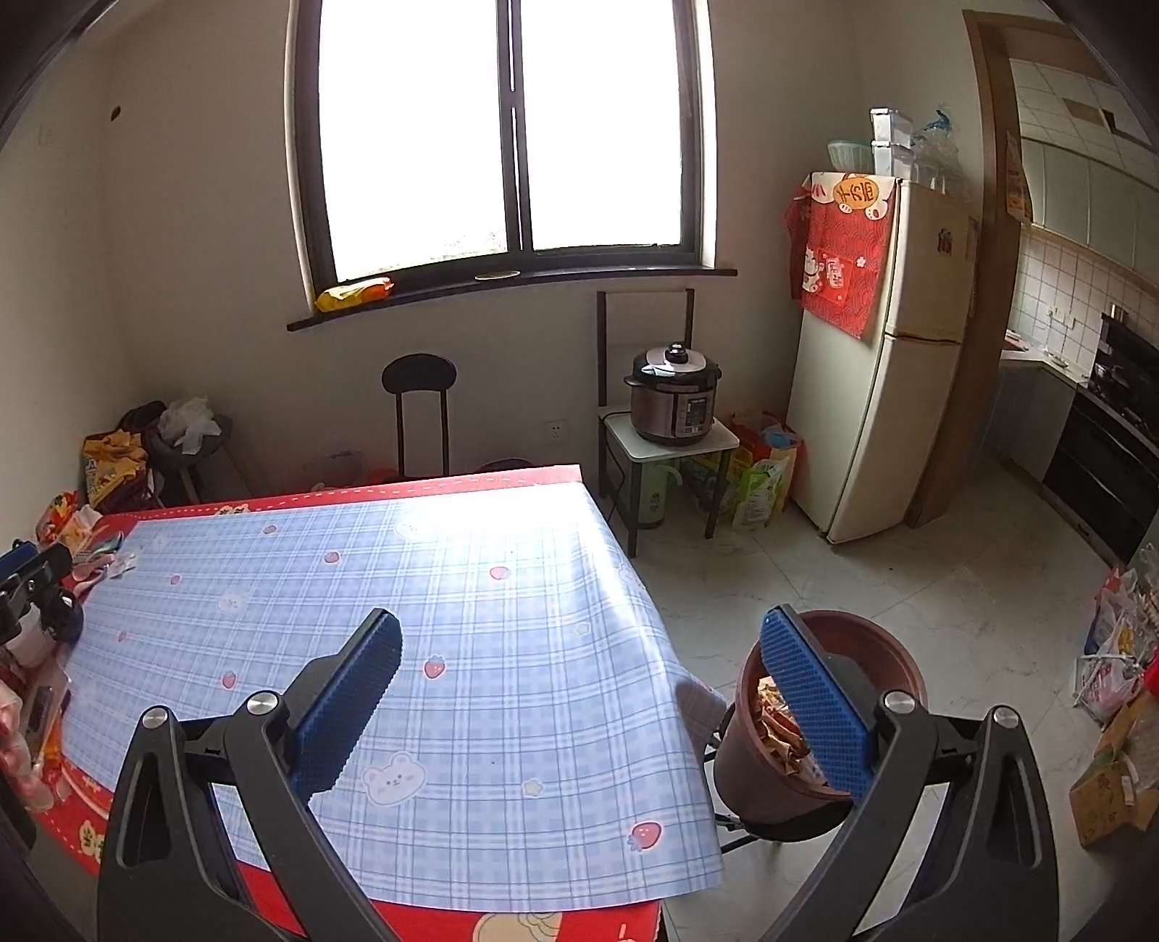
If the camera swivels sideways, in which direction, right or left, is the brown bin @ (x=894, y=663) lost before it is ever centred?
left
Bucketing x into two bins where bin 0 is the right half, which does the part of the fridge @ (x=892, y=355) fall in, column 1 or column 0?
column 0
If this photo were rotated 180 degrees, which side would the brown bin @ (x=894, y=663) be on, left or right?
left
